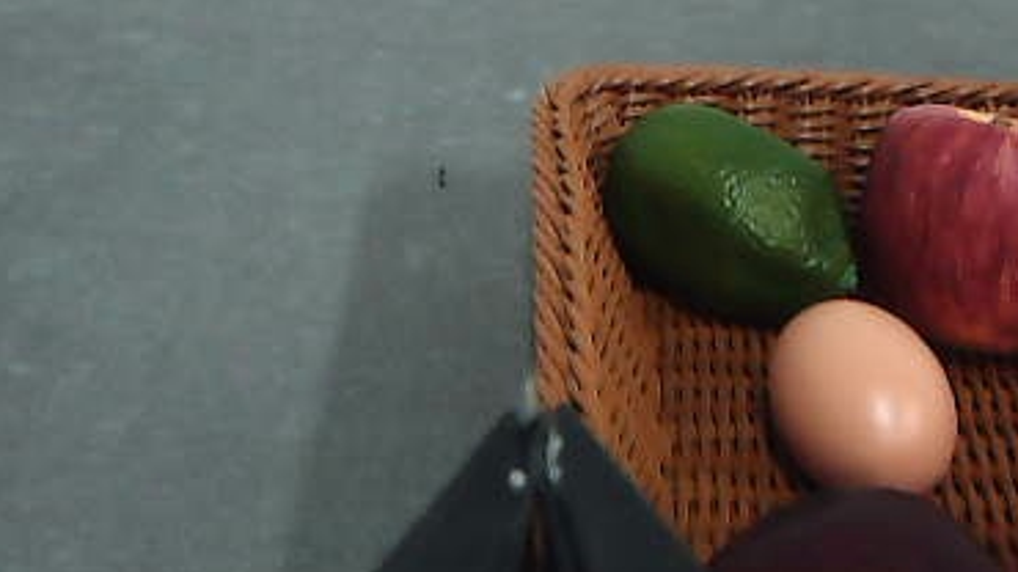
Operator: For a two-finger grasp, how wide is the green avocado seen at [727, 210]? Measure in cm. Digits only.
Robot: 5.7
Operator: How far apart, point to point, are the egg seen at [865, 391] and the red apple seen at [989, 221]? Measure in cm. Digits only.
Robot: 7.4
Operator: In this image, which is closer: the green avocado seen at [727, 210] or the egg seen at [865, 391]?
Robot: egg
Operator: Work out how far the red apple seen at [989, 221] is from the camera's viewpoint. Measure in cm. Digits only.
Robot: 34.3
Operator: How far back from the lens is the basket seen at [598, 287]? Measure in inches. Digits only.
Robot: 12.9
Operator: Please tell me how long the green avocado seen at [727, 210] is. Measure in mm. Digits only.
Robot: 81
